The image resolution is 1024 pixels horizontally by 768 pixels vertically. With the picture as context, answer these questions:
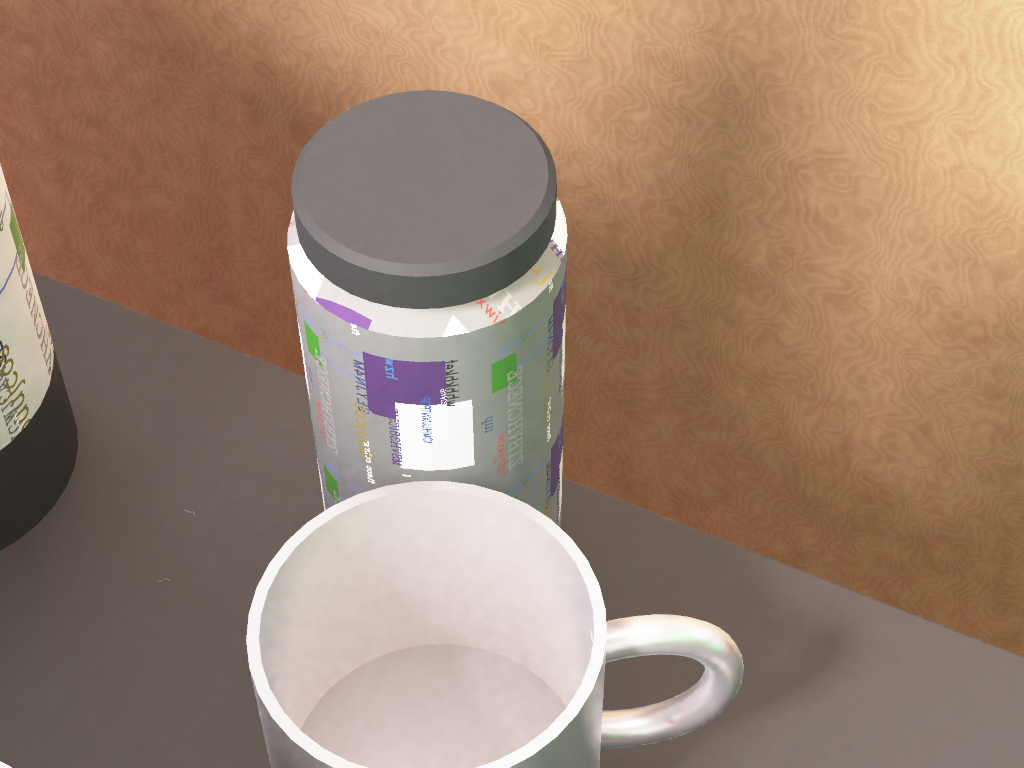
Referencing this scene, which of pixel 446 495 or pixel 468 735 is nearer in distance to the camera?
pixel 446 495

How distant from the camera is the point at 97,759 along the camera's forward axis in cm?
52.3

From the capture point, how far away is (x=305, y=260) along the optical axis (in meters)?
0.457

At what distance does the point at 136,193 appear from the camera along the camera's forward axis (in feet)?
3.992

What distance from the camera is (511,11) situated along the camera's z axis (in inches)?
37.48

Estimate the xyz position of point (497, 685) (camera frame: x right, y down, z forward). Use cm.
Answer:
(-0.4, 8.4, 53.2)

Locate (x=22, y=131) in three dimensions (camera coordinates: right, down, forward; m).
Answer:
(-0.315, -0.163, 1.226)

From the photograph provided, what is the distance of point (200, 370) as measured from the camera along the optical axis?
0.612 m

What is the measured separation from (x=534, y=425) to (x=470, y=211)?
2.78 inches

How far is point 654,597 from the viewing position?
55.5 centimetres

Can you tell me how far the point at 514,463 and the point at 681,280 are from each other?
0.556m

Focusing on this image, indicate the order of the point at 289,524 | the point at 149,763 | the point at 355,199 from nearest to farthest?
the point at 355,199 → the point at 149,763 → the point at 289,524

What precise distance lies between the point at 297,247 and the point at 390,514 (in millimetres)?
76

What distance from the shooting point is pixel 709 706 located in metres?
0.493

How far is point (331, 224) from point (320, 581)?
10.3cm

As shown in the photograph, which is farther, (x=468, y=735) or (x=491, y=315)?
(x=468, y=735)

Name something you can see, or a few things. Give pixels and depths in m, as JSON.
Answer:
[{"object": "jar", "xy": [432, 298], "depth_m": 0.439}]

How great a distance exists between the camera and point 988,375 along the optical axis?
0.981 meters
